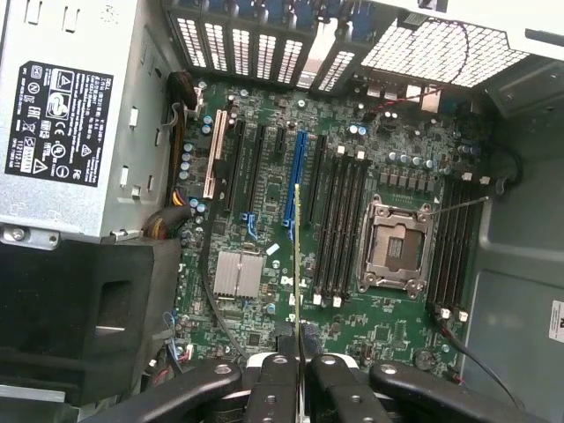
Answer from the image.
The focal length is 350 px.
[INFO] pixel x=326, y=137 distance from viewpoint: 0.346m
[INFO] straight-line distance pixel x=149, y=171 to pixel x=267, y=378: 0.223m
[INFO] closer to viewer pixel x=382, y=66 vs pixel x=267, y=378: pixel x=267, y=378
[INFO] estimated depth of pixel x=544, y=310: 0.283m
